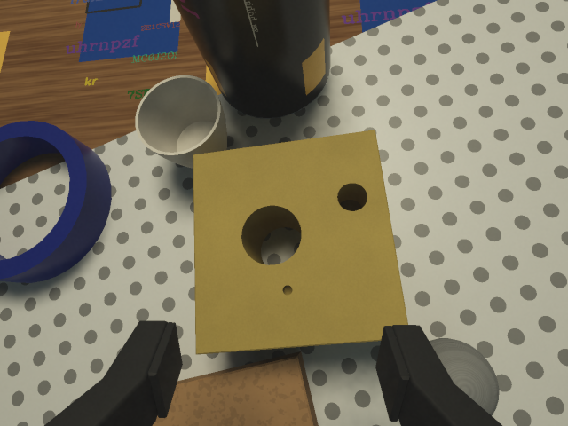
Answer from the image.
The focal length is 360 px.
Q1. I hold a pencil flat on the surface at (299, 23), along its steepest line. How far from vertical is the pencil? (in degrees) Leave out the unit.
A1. 0

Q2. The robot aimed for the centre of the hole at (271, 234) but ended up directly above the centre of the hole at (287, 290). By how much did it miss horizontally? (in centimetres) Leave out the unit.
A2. 2.5

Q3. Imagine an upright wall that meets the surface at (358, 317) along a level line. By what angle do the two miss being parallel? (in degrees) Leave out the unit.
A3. 90

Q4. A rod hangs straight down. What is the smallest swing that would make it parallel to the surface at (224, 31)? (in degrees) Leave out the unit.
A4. 0

